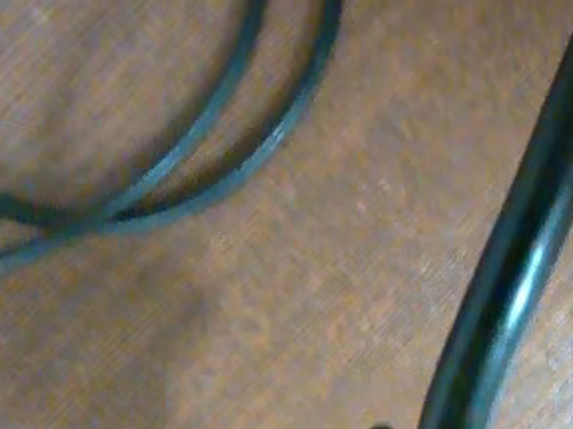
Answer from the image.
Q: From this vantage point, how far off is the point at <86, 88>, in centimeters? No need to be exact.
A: 19
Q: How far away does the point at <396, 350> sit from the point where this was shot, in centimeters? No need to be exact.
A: 16
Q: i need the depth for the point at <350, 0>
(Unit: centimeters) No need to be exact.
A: 18
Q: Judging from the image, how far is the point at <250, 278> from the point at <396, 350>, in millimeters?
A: 42
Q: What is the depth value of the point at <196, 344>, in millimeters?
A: 172
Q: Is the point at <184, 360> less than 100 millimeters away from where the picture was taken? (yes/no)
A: no
